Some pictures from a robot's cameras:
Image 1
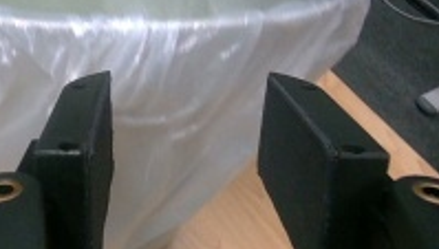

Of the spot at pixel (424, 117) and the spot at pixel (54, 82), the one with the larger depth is the spot at pixel (424, 117).
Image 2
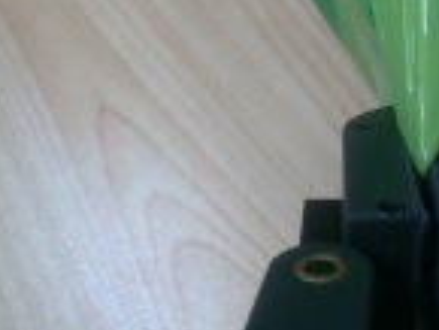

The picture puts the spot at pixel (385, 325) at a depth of eight centimetres.
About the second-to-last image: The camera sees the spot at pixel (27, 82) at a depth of twelve centimetres.
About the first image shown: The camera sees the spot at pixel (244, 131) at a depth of nineteen centimetres.
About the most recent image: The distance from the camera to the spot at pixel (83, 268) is sixteen centimetres.
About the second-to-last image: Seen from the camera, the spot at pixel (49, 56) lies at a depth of twelve centimetres.
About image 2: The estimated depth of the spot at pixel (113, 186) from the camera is seventeen centimetres.
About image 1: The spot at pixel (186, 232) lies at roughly thirty-seven centimetres from the camera.
